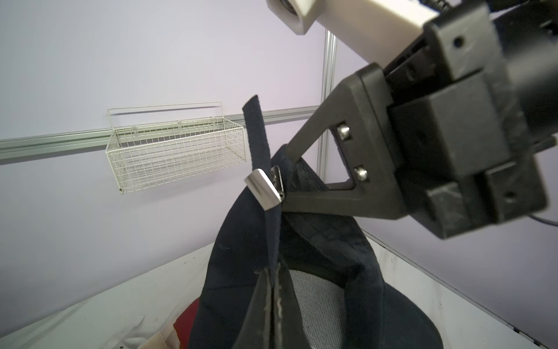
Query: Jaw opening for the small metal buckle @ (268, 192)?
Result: Around 1.9 cm, I'd say.
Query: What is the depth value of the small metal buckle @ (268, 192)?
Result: Approximately 11.0 cm.
